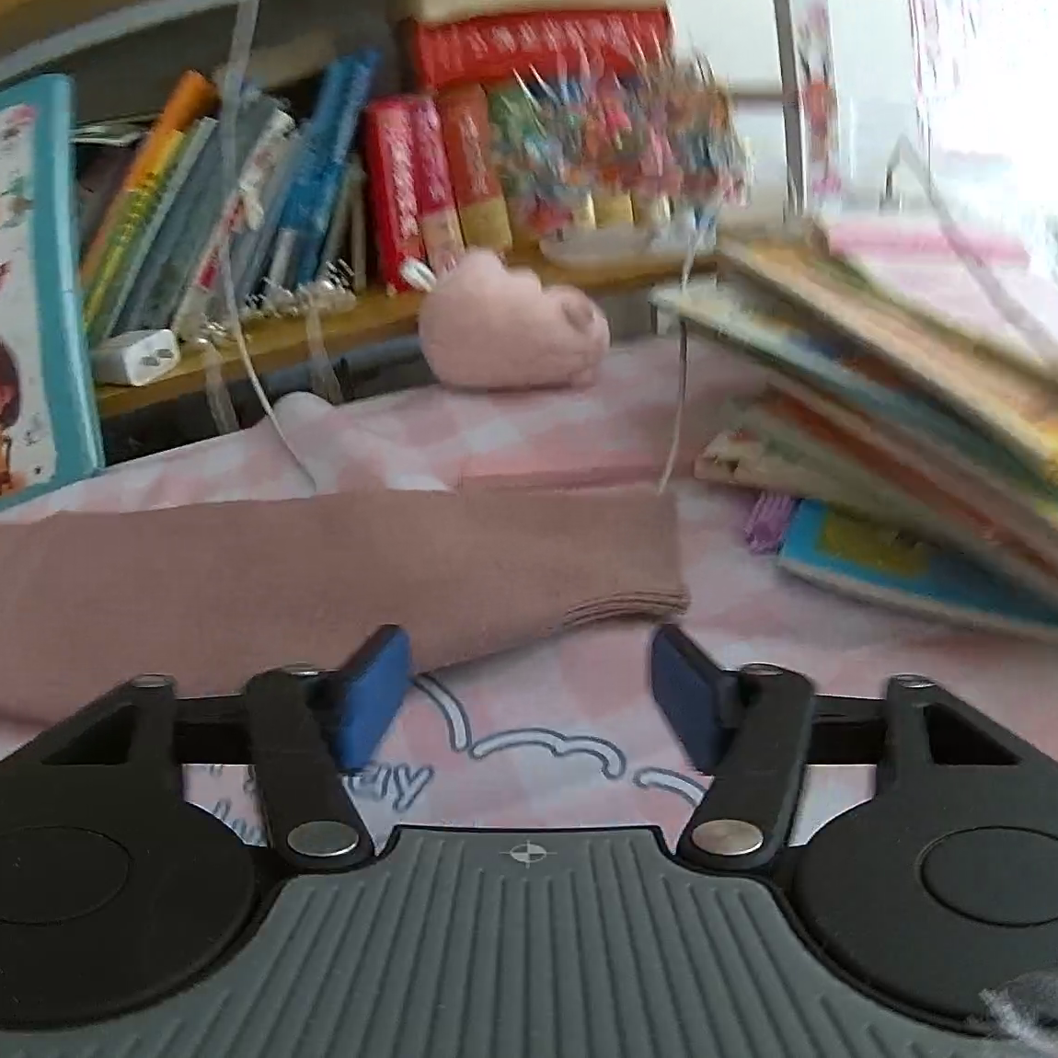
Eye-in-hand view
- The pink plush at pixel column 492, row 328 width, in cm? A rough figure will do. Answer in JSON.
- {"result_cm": 7}
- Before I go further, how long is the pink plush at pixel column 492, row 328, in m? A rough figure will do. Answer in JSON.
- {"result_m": 0.11}
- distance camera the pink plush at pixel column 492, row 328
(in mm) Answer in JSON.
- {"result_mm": 378}
